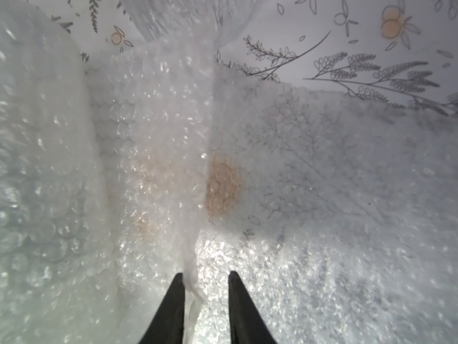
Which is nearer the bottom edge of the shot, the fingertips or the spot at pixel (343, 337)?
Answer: the spot at pixel (343, 337)
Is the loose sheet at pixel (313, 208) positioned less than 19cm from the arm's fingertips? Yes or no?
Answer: yes
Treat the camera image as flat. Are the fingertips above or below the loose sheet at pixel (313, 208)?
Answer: below
